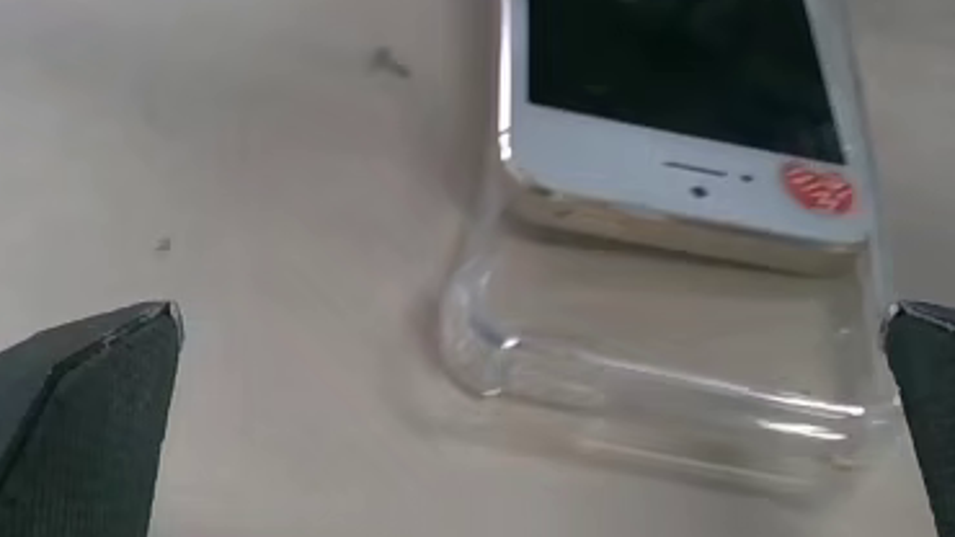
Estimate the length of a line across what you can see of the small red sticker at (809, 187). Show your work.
Actual size ≈ 1.1 cm
Endpoints: (782, 180), (855, 199)
Size in the image = √((855 − 782)² + (199 − 180)²) = 75 px
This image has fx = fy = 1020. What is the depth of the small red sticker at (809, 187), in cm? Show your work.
Depth = focal length × actual size ÷ size in the image = 1020 × 1.1 ÷ 75 = 15.0 cm
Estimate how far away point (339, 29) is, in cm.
16.3
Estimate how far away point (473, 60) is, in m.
0.166
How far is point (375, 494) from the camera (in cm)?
11.9
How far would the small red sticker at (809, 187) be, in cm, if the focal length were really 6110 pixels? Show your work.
Depth = focal length × actual size ÷ size in the image = 6110 × 1.1 ÷ 75 = 89.6 cm
